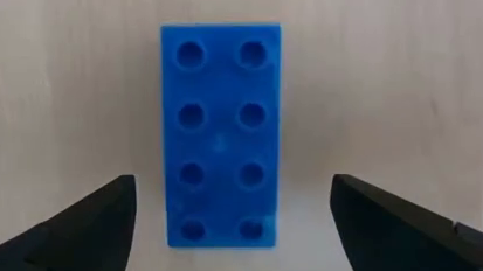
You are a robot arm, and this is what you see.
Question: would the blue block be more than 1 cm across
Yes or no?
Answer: Yes

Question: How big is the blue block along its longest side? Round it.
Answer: Approximately 6 cm

